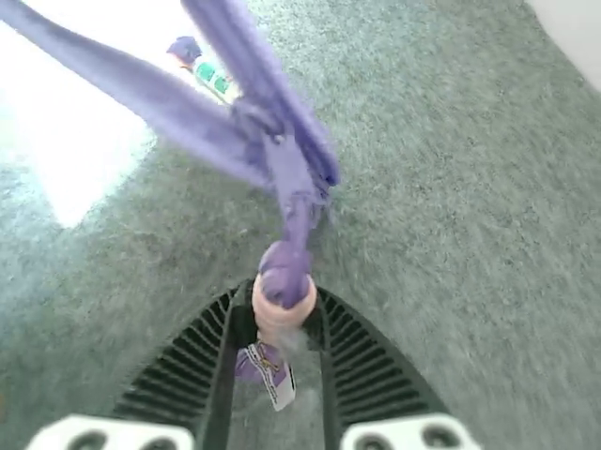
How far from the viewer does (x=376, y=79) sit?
33.2 cm

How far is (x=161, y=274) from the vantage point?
9.47 inches

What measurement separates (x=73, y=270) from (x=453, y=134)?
27.6cm

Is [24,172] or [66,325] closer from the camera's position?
[66,325]

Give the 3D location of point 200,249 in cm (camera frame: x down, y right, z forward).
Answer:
(1.4, -6.5, 25.1)

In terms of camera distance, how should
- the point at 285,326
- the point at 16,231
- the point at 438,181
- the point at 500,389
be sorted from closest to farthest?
1. the point at 285,326
2. the point at 16,231
3. the point at 500,389
4. the point at 438,181

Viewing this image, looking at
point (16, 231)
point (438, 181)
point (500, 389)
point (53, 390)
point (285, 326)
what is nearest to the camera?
point (285, 326)

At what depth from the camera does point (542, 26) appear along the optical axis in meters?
0.41

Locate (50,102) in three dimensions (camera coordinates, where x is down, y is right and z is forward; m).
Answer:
(-0.077, -0.161, 0.264)

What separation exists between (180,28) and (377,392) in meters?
0.30

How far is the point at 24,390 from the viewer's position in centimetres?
20.6

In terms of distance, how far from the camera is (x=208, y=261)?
24.9cm

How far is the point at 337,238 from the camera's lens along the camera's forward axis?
27.4 centimetres

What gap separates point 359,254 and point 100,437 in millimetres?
214

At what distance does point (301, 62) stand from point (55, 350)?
0.25m

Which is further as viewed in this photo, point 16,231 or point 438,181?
point 438,181

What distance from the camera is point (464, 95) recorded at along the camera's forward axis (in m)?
0.35

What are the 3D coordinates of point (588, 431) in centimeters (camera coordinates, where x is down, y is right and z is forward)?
(12.9, 17.5, 26.4)

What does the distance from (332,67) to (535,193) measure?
7.23 inches

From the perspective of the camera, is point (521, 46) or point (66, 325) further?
point (521, 46)

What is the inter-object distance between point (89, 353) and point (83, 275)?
0.139ft

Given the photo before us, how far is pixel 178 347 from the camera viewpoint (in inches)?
3.99

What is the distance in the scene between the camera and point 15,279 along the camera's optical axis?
0.22 meters
